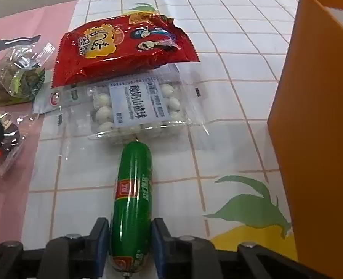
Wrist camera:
In terms of distance to the camera, which is greater: the point at (200, 174) or the green sausage stick at (133, 198)?
point at (200, 174)
Depth to the point at (19, 2), please. Give it in millimeters.
424
depth from camera for the point at (266, 70)
Give it in millimeters.
267
Estimate the real-world distance between the point at (266, 70) and the green sausage stick at (133, 198). Give it in millimeters.
196
Camera-to-point at (36, 120) range (millimeters)?
223
Does the point at (20, 161) sit beyond the 300 millimetres mark from the camera? Yes or no?
no
